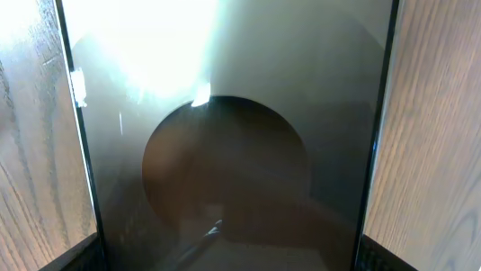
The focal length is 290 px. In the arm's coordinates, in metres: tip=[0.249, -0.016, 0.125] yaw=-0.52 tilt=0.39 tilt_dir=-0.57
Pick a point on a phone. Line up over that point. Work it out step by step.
Phone: at (184, 63)
Where the gripper would land: (233, 251)
Error right in the picture ~ -0.009 m
Error up in the picture ~ 0.060 m
Picture right, in the arm's axes = (cos(yaw), sin(yaw)) = (cos(-0.52), sin(-0.52)) = (0.868, -0.497)
Picture up, in the arm's axes = (-sin(yaw), cos(yaw)) = (0.497, 0.868)
Move = error right * picture right + error up * picture up = -0.009 * (0.868, -0.497) + 0.060 * (0.497, 0.868) = (0.022, 0.057) m
Goal = tip + move = (0.249, -0.016) + (0.022, 0.057) = (0.271, 0.041) m
Distance to move = sqrt(0.022**2 + 0.057**2) = 0.061 m
Lined up before moving (within 0.02 m)? 0.061 >= 0.02, so no
